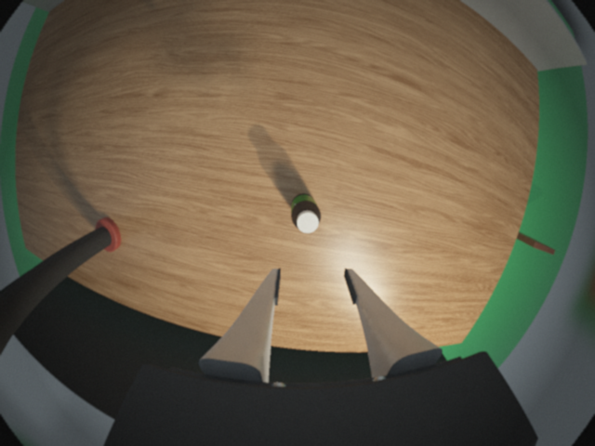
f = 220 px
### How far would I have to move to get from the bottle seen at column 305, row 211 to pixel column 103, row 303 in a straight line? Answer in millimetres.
They're about 856 mm apart.

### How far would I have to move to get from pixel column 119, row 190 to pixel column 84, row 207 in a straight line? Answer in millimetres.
They're about 171 mm apart.

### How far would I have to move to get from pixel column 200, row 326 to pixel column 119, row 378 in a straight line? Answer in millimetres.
They're about 313 mm apart.

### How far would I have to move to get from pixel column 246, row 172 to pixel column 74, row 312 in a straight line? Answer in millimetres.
They're about 833 mm apart.

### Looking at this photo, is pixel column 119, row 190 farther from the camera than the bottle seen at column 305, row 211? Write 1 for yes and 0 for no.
1

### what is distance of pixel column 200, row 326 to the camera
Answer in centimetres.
That's 51.0 cm.

